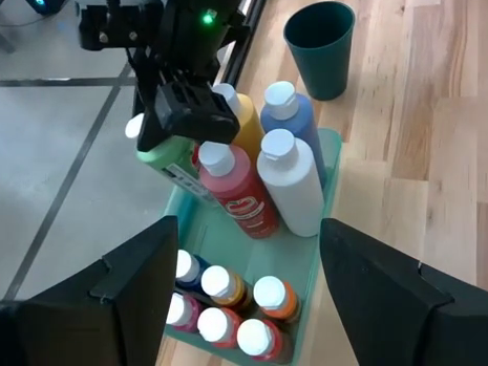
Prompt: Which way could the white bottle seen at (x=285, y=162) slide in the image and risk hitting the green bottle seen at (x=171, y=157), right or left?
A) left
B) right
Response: A

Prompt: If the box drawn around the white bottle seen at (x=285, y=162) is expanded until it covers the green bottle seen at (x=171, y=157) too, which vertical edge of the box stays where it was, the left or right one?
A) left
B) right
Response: B

